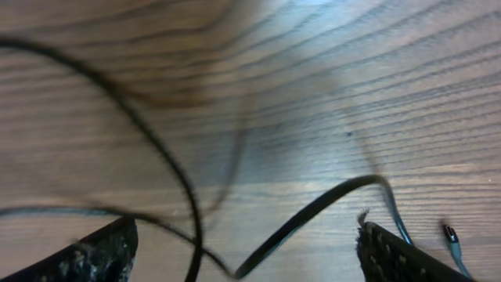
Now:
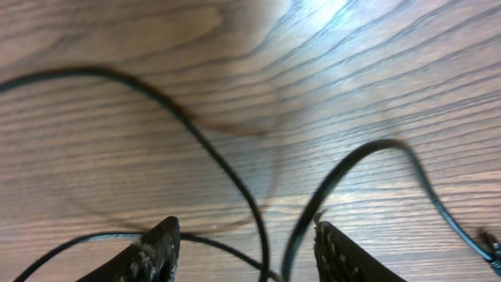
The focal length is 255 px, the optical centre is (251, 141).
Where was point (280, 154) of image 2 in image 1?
[242, 139]
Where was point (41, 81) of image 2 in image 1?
out of view
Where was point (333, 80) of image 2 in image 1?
[298, 60]
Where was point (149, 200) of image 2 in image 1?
[106, 181]
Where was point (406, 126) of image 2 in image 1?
[373, 114]
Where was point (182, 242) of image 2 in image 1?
[142, 226]
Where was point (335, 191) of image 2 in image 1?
[299, 179]
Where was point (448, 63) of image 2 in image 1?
[418, 49]
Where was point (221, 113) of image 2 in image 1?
[179, 91]
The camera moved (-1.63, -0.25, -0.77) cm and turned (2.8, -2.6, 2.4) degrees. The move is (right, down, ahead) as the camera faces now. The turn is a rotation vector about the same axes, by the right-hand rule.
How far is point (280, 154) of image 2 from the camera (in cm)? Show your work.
Same point in image 1: (242, 139)
Lens distortion: small
Corrected for the turn = (242, 139) rotated by (-2.8, 2.6, -2.4) degrees = (254, 152)
Shift in x = 254 − 280 = -26 px
Pixels from centre = 254 − 251 = 3 px
Depth = (focal length × move right − pixels from centre × move ahead) / shift = (255 × (-1.63) − 3 × (-0.77)) / (-26) = (-415.65 − (-2.31)) / (-26) = -413.34 / (-26) = 15.9 cm
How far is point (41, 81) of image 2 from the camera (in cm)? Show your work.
Same point in image 1: out of view, so can't triangulate
Depth by eye ≈ 14.3 cm
